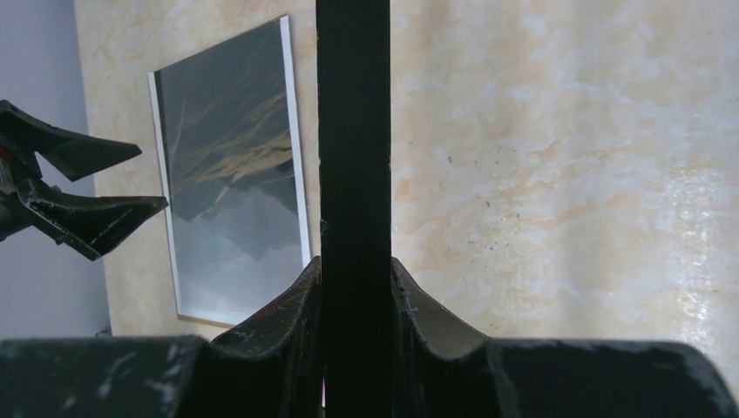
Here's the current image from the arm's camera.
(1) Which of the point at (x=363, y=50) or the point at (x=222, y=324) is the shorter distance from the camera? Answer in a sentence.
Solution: Of the point at (x=363, y=50) and the point at (x=222, y=324), the shallower in depth is the point at (x=363, y=50).
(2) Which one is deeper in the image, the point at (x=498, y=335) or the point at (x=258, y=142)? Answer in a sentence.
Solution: Of the point at (x=258, y=142) and the point at (x=498, y=335), the one farther from the camera is the point at (x=258, y=142).
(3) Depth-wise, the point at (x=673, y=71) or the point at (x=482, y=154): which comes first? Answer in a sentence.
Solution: Measured from the camera, the closer of the point at (x=673, y=71) and the point at (x=482, y=154) is the point at (x=673, y=71).
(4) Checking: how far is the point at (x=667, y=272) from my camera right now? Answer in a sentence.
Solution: The distance from the camera to the point at (x=667, y=272) comes out to 28.8 cm.
